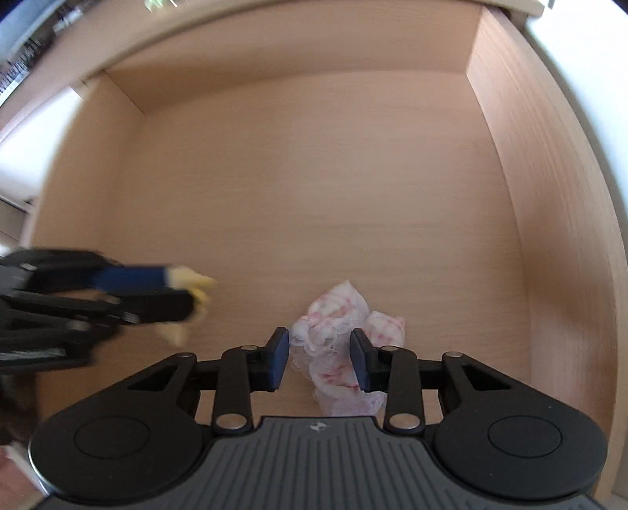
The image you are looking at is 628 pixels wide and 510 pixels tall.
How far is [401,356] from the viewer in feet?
0.291

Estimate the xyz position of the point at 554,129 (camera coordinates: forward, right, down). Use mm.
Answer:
(119, 141, -76)

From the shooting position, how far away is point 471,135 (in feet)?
0.682

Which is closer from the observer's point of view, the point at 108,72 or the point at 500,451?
the point at 500,451

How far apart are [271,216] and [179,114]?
16.9 cm

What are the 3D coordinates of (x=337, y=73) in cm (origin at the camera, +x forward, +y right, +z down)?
(23.6, 2.0, -16.9)

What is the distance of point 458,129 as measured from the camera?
0.692ft

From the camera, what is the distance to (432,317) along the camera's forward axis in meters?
0.179

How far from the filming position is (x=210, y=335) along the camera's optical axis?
0.199 meters

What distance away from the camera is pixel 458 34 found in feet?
0.564

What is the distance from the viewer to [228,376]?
0.246ft

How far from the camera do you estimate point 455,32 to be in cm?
17.0

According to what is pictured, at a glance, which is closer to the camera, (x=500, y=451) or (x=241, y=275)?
(x=500, y=451)

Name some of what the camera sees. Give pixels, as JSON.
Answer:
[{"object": "crumpled pink-and-white lace cloth", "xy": [334, 310]}, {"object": "yellow toy", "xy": [197, 284]}]

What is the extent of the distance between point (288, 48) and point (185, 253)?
19.2cm

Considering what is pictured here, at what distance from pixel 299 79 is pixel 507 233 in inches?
8.77

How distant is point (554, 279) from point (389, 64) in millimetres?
221
